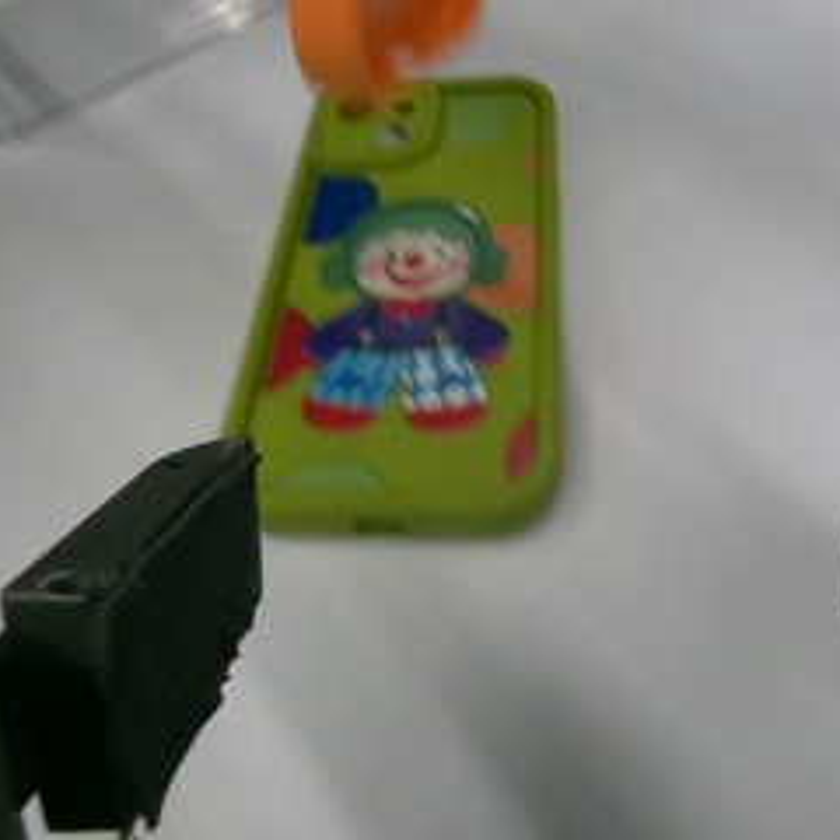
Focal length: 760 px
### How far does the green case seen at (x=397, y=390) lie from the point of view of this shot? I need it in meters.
About 0.173 meters.

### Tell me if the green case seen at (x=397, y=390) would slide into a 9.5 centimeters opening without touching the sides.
yep

